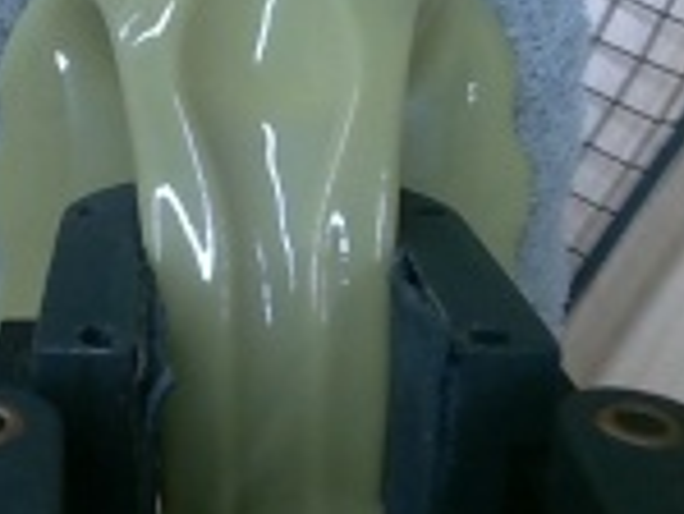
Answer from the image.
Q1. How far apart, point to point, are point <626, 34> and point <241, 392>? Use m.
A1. 0.219 m

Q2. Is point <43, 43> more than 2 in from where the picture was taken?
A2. Yes

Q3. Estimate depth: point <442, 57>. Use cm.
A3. 11.2 cm

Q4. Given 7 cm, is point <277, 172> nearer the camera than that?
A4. No

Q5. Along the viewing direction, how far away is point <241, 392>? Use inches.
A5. 3.4 in

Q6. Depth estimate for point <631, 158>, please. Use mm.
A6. 275 mm

